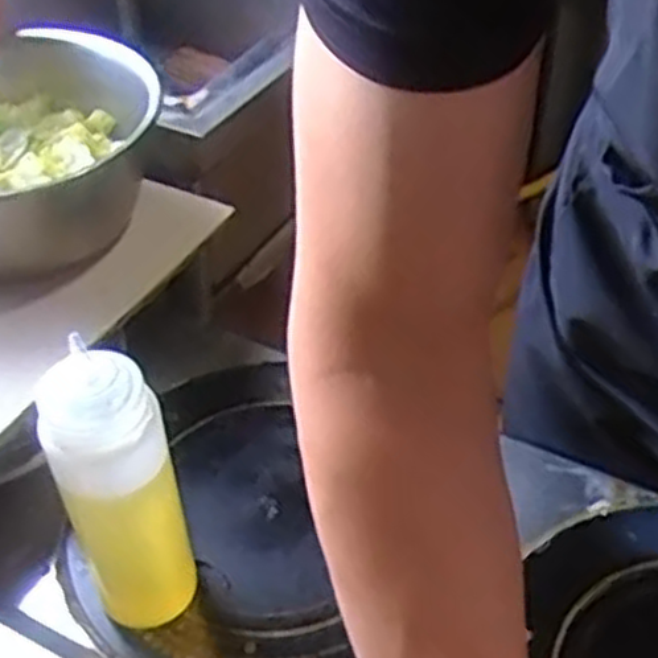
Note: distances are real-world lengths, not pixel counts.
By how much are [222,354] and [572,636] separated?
341 millimetres

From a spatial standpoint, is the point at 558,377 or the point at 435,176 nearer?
the point at 435,176

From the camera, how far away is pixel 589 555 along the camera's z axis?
24.81 inches

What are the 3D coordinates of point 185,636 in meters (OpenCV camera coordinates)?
(-0.090, 0.193, 0.592)

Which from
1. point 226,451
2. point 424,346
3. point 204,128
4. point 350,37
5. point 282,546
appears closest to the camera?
point 350,37

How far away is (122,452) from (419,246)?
0.24 metres

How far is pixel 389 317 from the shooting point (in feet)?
1.10

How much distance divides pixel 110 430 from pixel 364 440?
0.602ft

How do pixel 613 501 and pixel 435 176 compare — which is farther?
pixel 613 501

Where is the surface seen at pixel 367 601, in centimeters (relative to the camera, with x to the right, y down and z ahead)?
(1.5, 10.3, 35.8)

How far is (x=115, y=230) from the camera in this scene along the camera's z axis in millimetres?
773

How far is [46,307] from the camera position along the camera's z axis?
2.350 ft

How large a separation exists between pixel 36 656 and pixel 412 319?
0.38 metres

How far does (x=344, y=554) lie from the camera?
357 mm

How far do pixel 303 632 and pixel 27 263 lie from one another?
0.34 meters

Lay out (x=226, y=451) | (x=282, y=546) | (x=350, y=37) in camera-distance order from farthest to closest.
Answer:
1. (x=226, y=451)
2. (x=282, y=546)
3. (x=350, y=37)

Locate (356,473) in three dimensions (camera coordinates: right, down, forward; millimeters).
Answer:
(10, 54, 353)

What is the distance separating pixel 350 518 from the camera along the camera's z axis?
1.163 ft

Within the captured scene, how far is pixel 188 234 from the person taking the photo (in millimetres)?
779

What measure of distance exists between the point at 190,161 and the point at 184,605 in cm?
39.0

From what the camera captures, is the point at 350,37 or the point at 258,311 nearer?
the point at 350,37

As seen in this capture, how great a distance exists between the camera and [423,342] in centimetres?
34.2

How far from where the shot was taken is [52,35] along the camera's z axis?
79.4 centimetres
